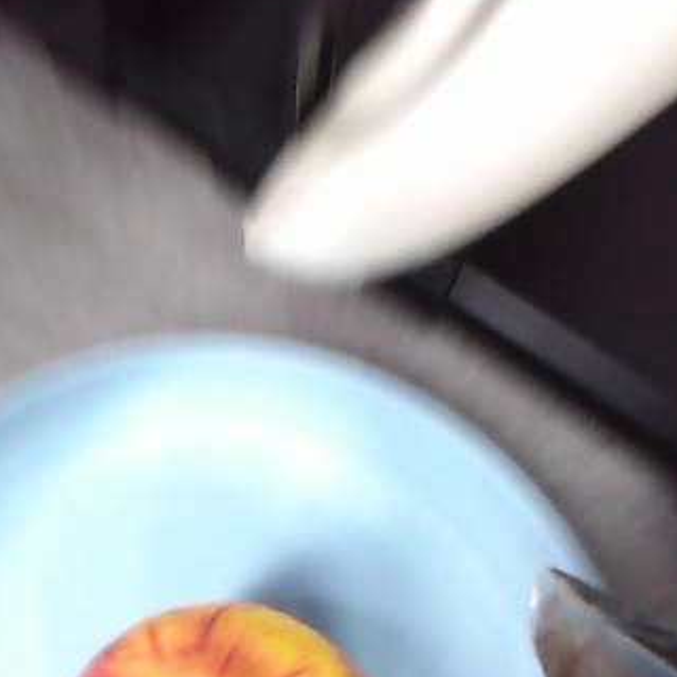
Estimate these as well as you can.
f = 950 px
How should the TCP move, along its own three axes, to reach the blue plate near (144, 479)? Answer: left by 0.7 inches; down by 1.4 inches; forward by 4.5 inches
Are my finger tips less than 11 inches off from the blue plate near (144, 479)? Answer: yes
